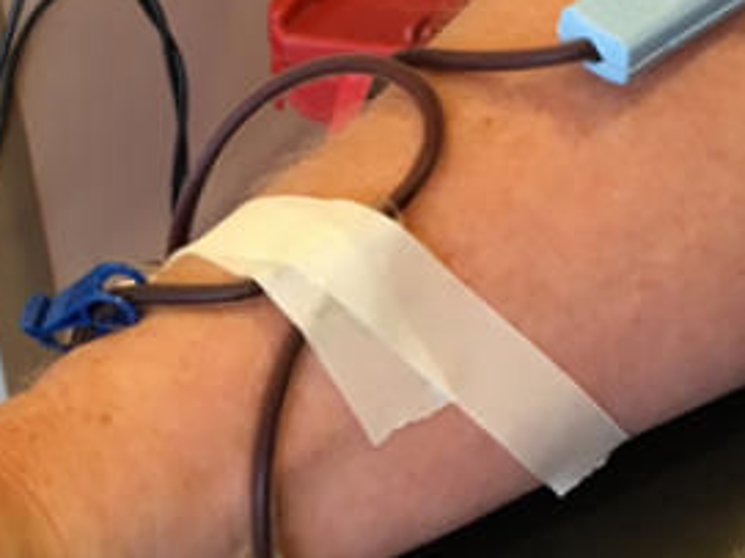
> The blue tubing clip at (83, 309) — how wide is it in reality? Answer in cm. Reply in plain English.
The width across the blue tubing clip at (83, 309) works out to 1.5 centimetres.
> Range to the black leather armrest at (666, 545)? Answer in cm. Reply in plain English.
The camera sees the black leather armrest at (666, 545) at a depth of 58.2 centimetres.
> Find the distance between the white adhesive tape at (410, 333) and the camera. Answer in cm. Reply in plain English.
The distance from the camera to the white adhesive tape at (410, 333) is 58.3 centimetres.
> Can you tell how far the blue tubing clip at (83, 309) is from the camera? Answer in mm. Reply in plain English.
In camera coordinates, the blue tubing clip at (83, 309) has a depth of 606 millimetres.
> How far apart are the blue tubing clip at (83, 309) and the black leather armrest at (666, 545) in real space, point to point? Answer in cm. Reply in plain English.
The actual distance between the blue tubing clip at (83, 309) and the black leather armrest at (666, 545) is close to 15.8 centimetres.
